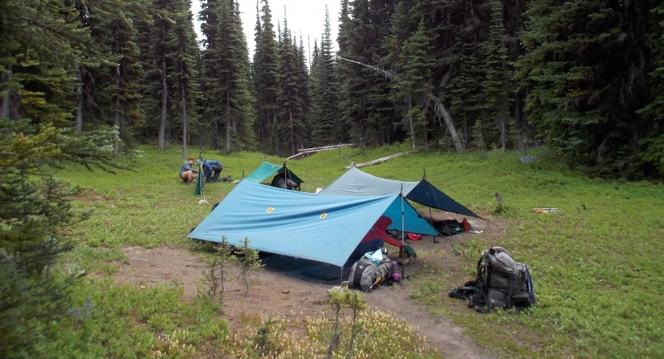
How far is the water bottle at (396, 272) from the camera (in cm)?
704.7
